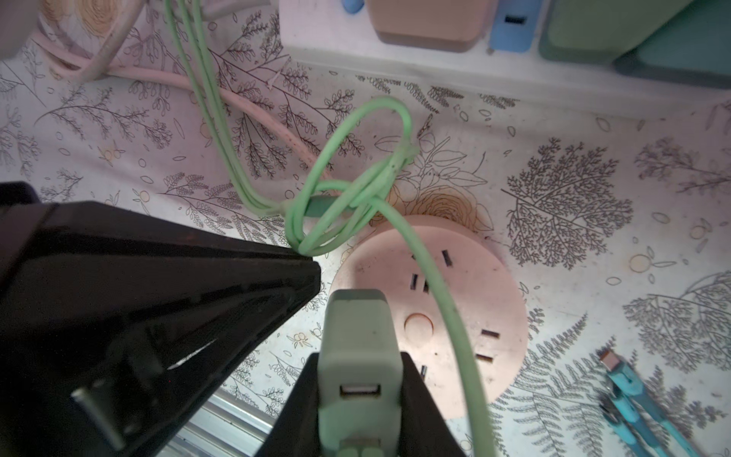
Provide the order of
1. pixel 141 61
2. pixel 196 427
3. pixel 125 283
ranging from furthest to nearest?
pixel 196 427, pixel 141 61, pixel 125 283

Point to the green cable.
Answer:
(347, 130)

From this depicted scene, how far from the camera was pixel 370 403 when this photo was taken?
75mm

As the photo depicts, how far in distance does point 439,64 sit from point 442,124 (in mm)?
34

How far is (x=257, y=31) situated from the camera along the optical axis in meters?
0.15

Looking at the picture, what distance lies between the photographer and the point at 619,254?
131 mm

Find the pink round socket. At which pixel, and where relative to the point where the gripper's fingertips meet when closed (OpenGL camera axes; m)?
(479, 305), offset (0.057, 0.014, -0.028)

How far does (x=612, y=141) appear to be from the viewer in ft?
0.41

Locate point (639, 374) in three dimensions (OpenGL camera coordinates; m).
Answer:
(0.151, -0.077, -0.139)

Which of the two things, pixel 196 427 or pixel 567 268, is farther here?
pixel 196 427

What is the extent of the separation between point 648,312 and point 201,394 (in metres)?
0.21

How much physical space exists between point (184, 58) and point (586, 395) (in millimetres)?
308

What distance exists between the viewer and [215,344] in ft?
0.30

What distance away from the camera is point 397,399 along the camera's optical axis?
7.5 centimetres

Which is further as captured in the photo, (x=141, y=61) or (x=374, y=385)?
(x=141, y=61)

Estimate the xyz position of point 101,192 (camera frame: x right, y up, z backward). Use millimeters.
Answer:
(-202, 22, -198)

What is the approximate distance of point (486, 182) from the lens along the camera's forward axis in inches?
5.45

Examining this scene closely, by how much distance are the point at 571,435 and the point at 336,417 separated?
168 millimetres

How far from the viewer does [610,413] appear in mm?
138

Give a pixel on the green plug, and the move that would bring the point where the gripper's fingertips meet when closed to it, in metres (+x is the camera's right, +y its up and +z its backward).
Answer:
(356, 336), offset (0.000, 0.016, 0.012)
